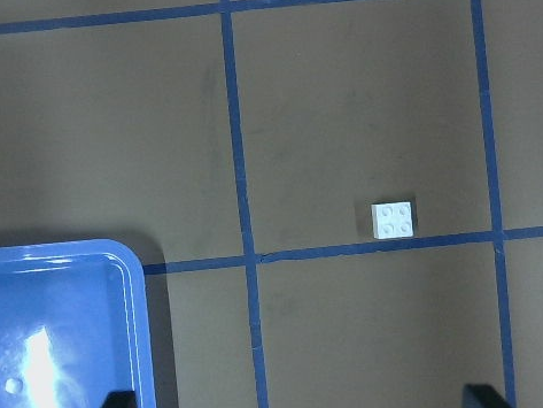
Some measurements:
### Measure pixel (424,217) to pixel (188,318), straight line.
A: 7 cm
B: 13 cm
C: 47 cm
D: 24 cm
D

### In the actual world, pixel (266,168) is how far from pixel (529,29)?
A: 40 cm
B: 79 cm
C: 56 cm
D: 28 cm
D

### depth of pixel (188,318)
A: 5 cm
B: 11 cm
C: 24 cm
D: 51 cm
D

